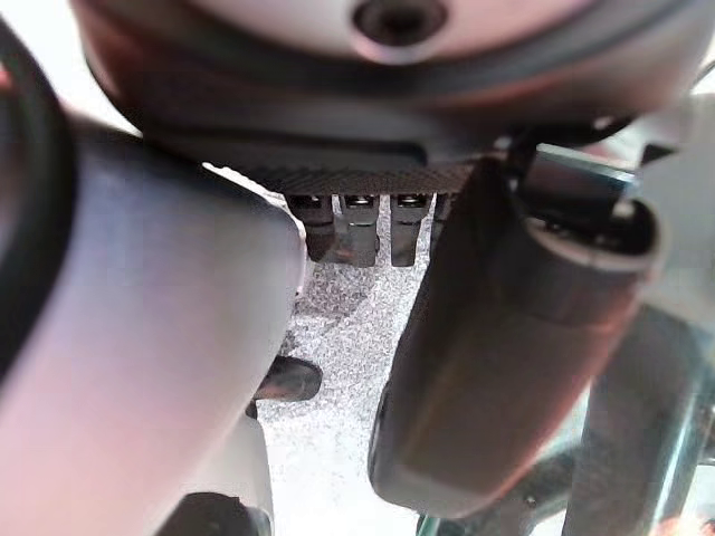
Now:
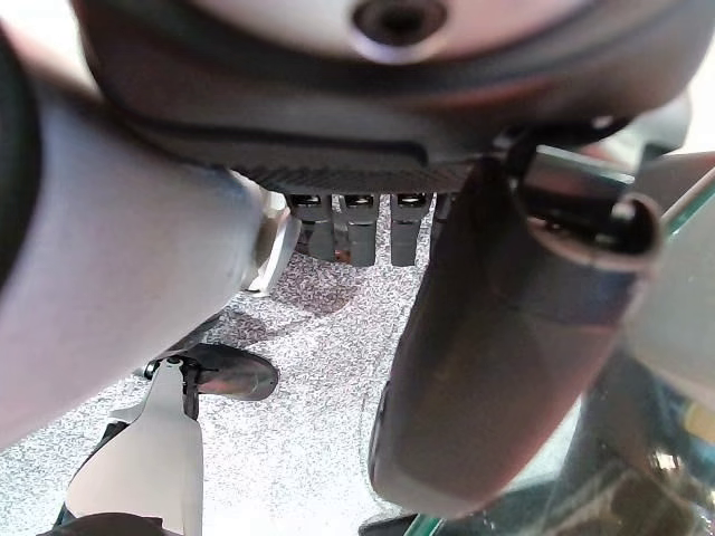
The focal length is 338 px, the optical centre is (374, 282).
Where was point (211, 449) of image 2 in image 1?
[273, 450]
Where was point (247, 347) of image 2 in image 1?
[290, 353]
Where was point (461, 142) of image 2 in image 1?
on the gripper
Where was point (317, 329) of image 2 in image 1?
[348, 328]
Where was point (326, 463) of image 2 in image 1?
hidden
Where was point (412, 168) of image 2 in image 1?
on the gripper
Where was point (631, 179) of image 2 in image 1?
on the gripper
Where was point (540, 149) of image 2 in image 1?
on the gripper
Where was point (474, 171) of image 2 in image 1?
on the gripper
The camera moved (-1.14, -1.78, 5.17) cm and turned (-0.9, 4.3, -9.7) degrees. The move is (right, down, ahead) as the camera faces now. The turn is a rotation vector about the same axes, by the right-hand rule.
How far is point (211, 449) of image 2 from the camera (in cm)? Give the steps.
Same point in image 1: (273, 450)
Lens distortion: small
Without the rotation = (273, 450) rotated by (0.9, -4.3, 9.7) degrees = (218, 426)
Parallax in y = 426 - 449 = -23 px
Pixels from centre = 426 - 282 = 144 px
Depth = (focal length · move down - pixels from centre · move ahead) / parallax = (338 · (-1.78) - 144 · 5.17) / (-23) = (-601.64 - 744.48) / (-23) = -1346.12 / (-23) = 58.5 cm
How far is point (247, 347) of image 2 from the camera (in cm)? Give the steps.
Same point in image 1: (290, 353)
Lens distortion: small
Without the rotation = (290, 353) rotated by (0.9, -4.3, 9.7) degrees = (252, 331)
Parallax in y = 331 - 347 = -16 px
Pixels from centre = 331 - 282 = 49 px
Depth = (focal length · move down - pixels from centre · move ahead) / parallax = (338 · (-1.78) - 49 · 5.17) / (-16) = (-601.64 - 253.33) / (-16) = -854.97 / (-16) = 53.4 cm
